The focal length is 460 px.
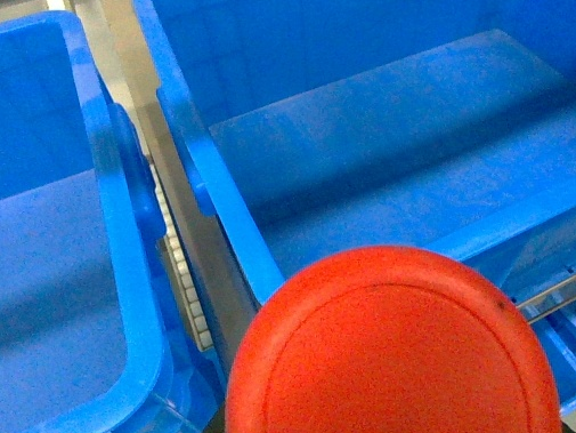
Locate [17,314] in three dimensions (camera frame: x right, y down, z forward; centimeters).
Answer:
(-22.6, 8.3, 40.3)

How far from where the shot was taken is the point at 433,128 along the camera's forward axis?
18.81 inches

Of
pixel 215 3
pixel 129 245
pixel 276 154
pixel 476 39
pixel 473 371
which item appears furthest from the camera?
pixel 476 39

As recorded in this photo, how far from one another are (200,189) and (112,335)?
0.186 metres

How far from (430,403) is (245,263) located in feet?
0.500

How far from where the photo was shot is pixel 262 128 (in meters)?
0.490

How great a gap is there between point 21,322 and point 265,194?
232 mm

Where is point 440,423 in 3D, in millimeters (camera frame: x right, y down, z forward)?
(22, 30, 64)

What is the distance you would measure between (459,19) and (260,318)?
1.808ft

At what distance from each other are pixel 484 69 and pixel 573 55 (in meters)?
0.092

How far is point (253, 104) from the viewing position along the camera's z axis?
0.497 m

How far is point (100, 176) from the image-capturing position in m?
0.259

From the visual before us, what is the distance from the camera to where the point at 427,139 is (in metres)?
0.471

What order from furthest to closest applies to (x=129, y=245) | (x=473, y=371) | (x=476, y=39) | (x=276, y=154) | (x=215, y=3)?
1. (x=476, y=39)
2. (x=276, y=154)
3. (x=215, y=3)
4. (x=129, y=245)
5. (x=473, y=371)

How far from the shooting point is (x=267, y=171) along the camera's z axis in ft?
1.509

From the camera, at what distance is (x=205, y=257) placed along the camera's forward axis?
384mm

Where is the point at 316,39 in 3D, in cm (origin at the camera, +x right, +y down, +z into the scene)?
(2.9, -18.0, 46.5)

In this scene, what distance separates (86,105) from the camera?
0.301 m

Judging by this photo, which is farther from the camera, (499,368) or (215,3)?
(215,3)

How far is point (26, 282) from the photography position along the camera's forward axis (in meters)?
0.419

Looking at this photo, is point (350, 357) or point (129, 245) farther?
point (129, 245)

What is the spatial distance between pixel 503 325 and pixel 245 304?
0.990ft

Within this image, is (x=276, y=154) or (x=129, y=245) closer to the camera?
(x=129, y=245)
